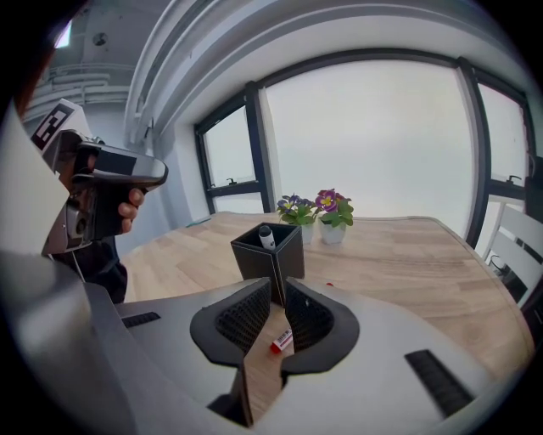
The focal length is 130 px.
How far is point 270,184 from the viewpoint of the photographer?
1.032m

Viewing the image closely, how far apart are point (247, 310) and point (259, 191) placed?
1.041m

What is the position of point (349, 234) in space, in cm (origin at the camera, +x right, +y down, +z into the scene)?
(23.5, 6.1, 37.6)

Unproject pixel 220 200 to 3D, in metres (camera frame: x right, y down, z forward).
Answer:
(-0.679, -0.189, 1.453)

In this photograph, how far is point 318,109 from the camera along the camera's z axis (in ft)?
2.314

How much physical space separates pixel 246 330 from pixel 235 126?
138.9 cm

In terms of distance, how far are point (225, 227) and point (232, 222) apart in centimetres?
6.5

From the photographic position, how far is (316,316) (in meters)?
0.068

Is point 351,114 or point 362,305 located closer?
point 362,305

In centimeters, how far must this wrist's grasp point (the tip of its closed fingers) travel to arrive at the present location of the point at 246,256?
8.4

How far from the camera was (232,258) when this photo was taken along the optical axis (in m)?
0.349

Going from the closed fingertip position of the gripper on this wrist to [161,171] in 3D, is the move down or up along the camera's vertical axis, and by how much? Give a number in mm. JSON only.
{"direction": "up", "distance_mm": 101}

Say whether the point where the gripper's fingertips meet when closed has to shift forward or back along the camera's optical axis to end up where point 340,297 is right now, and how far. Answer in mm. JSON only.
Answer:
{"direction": "back", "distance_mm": 34}

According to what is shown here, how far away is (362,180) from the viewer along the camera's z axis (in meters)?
0.729

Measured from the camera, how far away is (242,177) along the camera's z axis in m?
1.216

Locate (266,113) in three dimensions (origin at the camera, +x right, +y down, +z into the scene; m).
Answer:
(-0.081, -0.827, 0.871)

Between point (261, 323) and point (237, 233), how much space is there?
0.469m

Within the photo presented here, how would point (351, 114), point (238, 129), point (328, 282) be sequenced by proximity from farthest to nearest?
1. point (238, 129)
2. point (351, 114)
3. point (328, 282)

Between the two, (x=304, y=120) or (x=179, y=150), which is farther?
(x=179, y=150)

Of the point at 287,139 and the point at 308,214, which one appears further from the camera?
the point at 287,139

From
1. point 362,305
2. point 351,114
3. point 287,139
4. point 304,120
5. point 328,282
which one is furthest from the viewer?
point 287,139

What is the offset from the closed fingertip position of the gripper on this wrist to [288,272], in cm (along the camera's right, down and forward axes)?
(2.4, 3.1, 7.4)

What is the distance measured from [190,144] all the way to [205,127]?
0.918ft

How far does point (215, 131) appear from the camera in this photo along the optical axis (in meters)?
1.178

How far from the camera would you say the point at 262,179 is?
0.997 meters

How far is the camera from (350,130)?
0.662m

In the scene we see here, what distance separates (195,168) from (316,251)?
163.4cm
